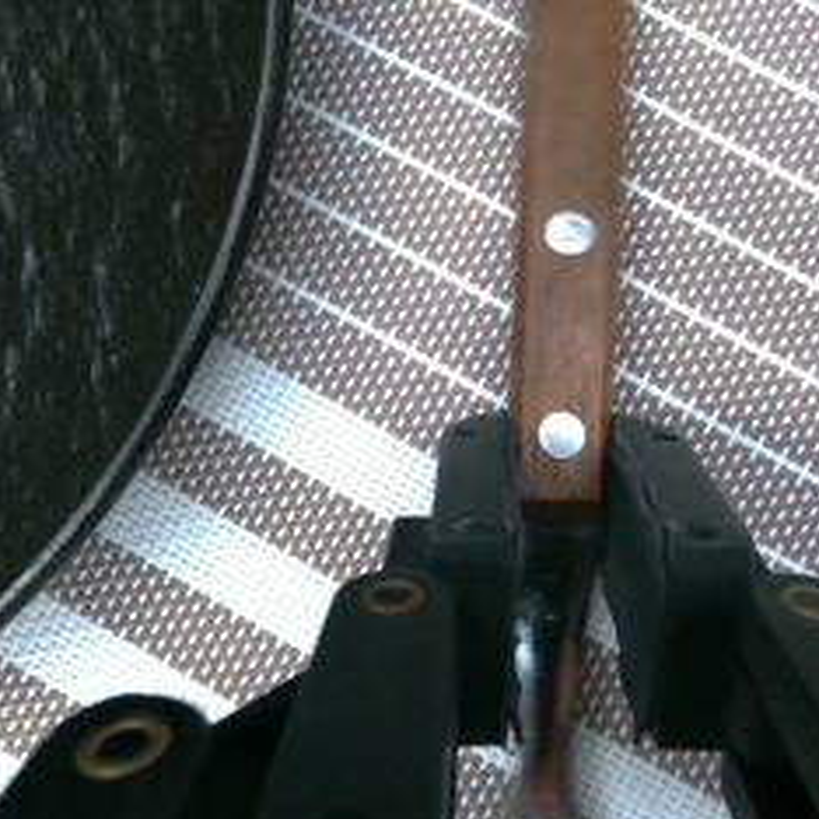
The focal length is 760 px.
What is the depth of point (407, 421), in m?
0.114
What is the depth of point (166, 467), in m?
0.115
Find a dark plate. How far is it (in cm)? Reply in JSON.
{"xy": [5, 148], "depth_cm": 10.5}
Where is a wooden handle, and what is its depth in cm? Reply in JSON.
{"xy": [572, 155], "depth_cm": 8.8}
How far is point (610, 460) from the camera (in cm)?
8.6
